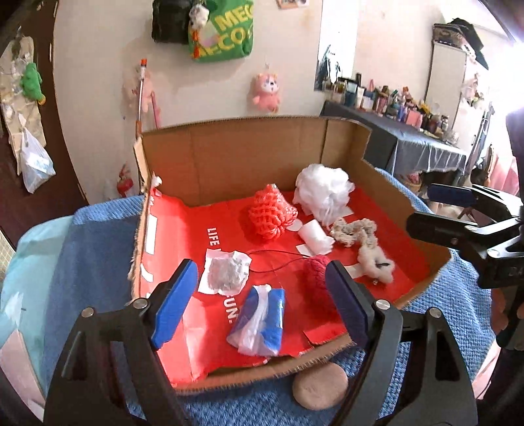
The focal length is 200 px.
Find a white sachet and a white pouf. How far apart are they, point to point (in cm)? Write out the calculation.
White sachet: at (224, 272), depth ≈ 22.2 cm
White pouf: at (324, 189), depth ≈ 28.2 cm
Offset across the image ≈ 16.9 cm
Depth offset = 28.2 − 22.2 = 6.0 cm
Total distance = √(offset across the image² + depth offset²) = √(16.9² + 6.0²) = 17.9 cm
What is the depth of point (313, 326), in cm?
18.1
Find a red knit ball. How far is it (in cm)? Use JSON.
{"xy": [314, 272], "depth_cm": 20.7}
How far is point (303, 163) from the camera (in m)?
0.333
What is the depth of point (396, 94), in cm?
108.8
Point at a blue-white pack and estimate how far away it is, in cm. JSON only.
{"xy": [260, 322], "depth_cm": 16.6}
